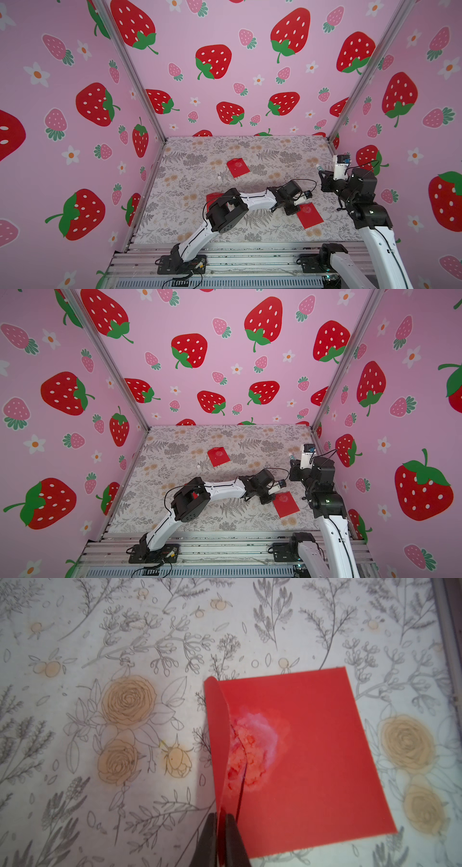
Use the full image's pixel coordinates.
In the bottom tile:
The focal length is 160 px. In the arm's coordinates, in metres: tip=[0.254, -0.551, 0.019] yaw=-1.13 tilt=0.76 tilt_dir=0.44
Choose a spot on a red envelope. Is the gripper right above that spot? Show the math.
Red envelope: pixel (312, 765)
Where the gripper would land: (225, 819)
Error right in the image ≈ 0.058 m
Error up in the image ≈ 0.029 m
Image right, in the arm's axes = (cos(yaw), sin(yaw)) = (cos(-1.13), sin(-1.13)) = (0.427, -0.904)
Image up, in the arm's axes = (-sin(yaw), cos(yaw)) = (0.904, 0.427)
Move = error right × image right + error up × image up = 0.058 × (0.427, -0.904) + 0.029 × (0.904, 0.427) = (0.051, -0.040) m
Goal = tip + move = (0.254, -0.551) + (0.051, -0.040) = (0.305, -0.591) m
Length of the move = √(0.051² + (-0.040)²) = 0.065 m
Lined up (within 0.02 m)? 0.065 ≥ 0.02, so no
